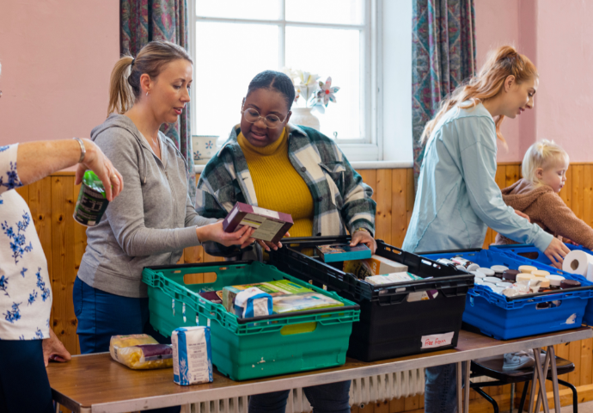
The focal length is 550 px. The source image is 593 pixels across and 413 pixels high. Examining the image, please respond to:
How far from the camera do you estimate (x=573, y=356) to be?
3473mm

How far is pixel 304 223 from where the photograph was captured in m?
1.91

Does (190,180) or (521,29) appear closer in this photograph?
(190,180)

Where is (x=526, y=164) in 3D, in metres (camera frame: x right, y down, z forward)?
(1.13, -0.20, 2.68)

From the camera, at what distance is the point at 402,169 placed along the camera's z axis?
3070 millimetres

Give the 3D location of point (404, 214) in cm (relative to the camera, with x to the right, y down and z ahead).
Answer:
(61, 5, 311)

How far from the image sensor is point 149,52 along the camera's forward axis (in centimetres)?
161

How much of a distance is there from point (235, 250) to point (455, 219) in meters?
0.87

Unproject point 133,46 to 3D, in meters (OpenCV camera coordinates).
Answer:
(-0.72, -0.71, 2.43)

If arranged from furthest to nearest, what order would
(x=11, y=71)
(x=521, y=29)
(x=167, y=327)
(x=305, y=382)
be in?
(x=521, y=29)
(x=11, y=71)
(x=167, y=327)
(x=305, y=382)

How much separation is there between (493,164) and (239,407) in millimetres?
1660

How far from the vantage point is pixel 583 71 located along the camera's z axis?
11.4 ft

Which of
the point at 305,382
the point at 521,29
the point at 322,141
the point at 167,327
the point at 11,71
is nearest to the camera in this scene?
the point at 305,382

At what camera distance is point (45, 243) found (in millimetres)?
2379

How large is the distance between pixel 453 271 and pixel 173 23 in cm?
169

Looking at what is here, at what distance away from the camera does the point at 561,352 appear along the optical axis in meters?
3.42

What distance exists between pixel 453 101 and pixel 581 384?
7.68 feet

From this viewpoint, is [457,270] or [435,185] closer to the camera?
[457,270]

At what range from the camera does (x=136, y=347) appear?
134cm

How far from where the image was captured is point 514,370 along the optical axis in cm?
239

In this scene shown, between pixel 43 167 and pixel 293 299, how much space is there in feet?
2.01

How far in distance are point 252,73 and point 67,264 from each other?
1.47m
